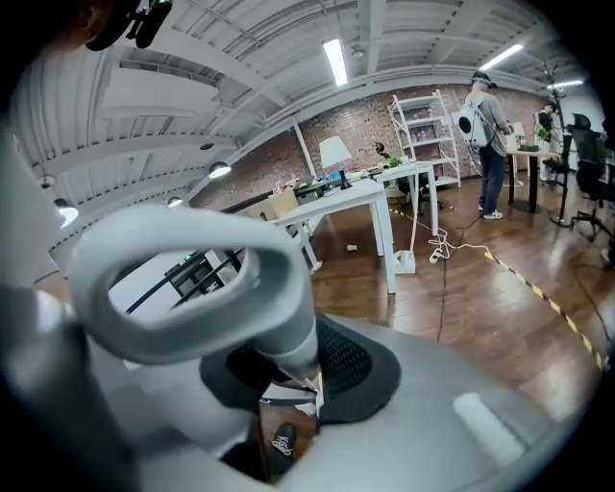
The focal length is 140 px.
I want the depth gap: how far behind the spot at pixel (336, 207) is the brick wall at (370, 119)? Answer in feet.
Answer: 5.7 ft
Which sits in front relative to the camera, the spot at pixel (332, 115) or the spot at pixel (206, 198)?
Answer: the spot at pixel (332, 115)
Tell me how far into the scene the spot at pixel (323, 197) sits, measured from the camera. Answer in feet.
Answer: 3.3 ft
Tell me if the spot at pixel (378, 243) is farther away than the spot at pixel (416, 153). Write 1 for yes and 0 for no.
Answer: 0
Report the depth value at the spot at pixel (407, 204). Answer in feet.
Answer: 7.4 ft
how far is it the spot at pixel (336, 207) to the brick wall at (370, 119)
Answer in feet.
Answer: 11.0 ft
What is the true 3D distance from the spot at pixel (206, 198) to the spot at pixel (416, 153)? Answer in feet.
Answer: 22.9 ft
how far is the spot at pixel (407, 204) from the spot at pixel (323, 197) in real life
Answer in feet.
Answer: 7.1 ft
